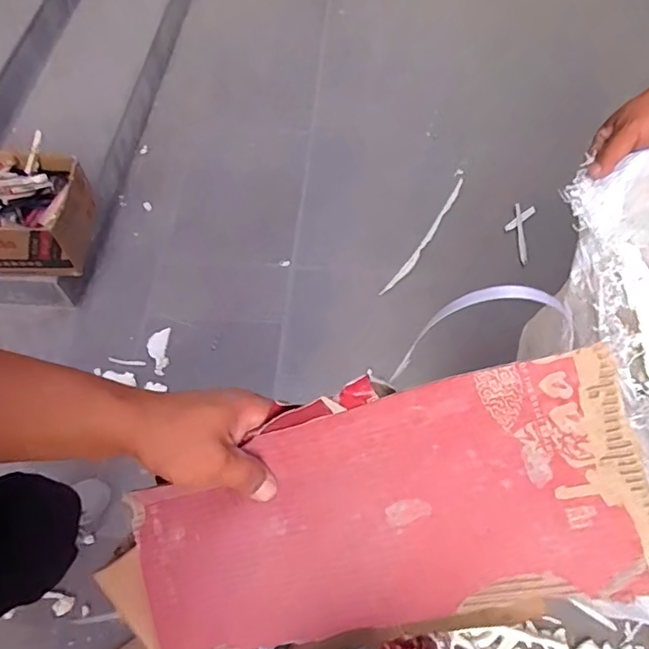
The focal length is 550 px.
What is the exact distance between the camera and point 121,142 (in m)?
1.774

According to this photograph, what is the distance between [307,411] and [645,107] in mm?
547

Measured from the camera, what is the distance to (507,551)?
1.300ft

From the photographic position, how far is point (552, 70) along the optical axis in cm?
191.6

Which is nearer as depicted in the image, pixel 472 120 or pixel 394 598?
pixel 394 598

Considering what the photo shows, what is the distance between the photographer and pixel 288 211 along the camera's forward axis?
1.788 metres

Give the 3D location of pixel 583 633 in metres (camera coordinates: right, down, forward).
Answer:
(0.550, 0.655, 1.154)

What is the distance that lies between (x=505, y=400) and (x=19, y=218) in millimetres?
1335

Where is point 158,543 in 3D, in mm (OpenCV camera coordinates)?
(-140, 186, 473)

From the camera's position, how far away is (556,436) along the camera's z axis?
0.371 m

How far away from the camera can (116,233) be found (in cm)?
171.0

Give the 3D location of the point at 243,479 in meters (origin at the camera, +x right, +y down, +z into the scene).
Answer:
(-0.062, 0.120, 0.429)

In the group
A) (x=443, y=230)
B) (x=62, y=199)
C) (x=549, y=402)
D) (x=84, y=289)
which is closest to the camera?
(x=549, y=402)

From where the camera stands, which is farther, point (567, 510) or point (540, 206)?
point (540, 206)

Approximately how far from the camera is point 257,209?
5.899 ft

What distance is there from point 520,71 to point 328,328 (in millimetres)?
1177

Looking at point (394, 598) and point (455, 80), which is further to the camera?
point (455, 80)

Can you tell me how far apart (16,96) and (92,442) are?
4.961ft

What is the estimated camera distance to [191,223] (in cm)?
177.4

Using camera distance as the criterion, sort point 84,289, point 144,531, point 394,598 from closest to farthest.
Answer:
point 394,598
point 144,531
point 84,289

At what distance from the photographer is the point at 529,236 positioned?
1.735 metres

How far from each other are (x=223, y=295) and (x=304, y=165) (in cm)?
54.2

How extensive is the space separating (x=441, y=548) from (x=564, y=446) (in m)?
0.123
